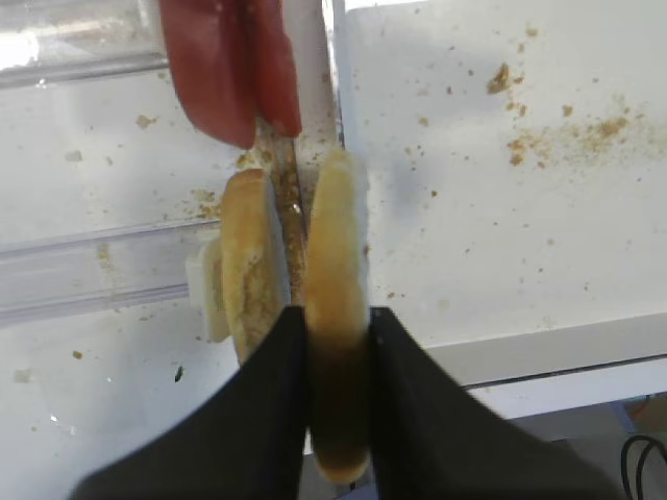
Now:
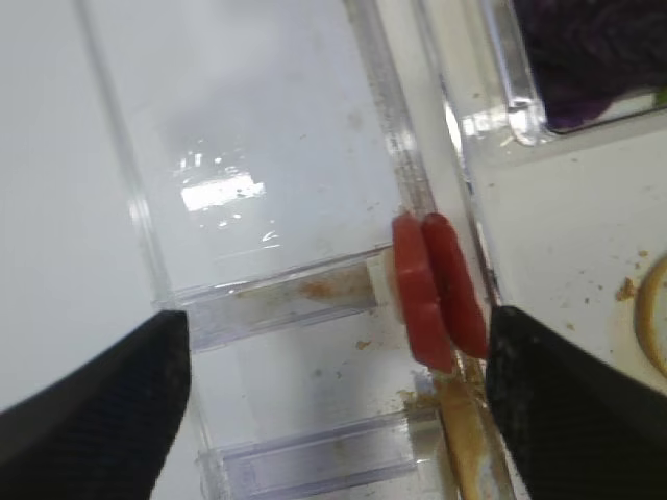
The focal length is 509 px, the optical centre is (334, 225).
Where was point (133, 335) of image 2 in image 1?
on the gripper
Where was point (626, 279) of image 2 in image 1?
[503, 66]
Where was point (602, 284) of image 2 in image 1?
[473, 69]
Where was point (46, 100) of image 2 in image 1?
out of view
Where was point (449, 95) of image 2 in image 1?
out of view
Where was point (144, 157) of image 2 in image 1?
out of view
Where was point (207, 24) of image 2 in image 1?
out of view
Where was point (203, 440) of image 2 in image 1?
out of view
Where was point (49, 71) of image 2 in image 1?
out of view
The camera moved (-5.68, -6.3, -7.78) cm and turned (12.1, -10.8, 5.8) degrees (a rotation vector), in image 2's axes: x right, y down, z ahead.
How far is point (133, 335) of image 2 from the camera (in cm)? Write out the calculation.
Match in image 1: it moves with the camera, so can't triangulate
Depth by eye: about 10.2 cm
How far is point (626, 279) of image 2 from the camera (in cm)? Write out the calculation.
Match in image 1: (503, 66)
Lens distortion: small
Corrected for the turn = (503, 66) rotated by (-12.1, 10.8, -5.8) degrees = (594, 149)
Shift in y = 149 - 279 = -130 px
Pixels from centre = 149 - 225 = -76 px
Depth = (focal length * move down - pixels from centre * move ahead) / shift = (509 * (-6.3) - (-76) * (-7.78)) / (-130) = (-3206.7 - 591.28) / (-130) = -3797.98 / (-130) = 29.2 cm
